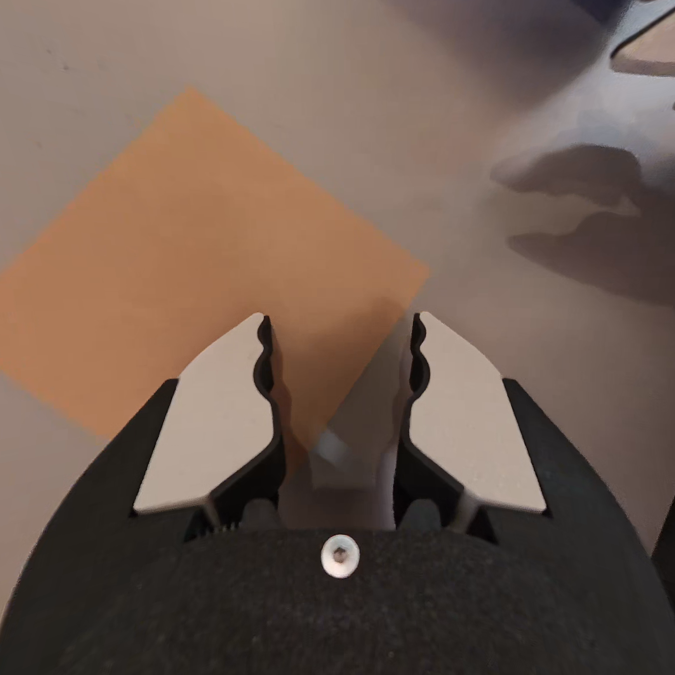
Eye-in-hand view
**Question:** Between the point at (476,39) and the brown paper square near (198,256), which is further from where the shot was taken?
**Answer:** The point at (476,39), by depth.

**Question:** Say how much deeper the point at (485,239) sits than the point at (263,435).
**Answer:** The point at (485,239) is farther by 97 mm.

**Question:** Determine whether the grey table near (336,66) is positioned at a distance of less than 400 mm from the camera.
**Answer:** yes

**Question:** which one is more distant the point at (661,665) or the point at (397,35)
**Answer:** The farther one is the point at (397,35).

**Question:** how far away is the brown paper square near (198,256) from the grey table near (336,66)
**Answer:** Just about 128 mm.

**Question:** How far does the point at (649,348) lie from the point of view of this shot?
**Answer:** Roughly 175 mm.

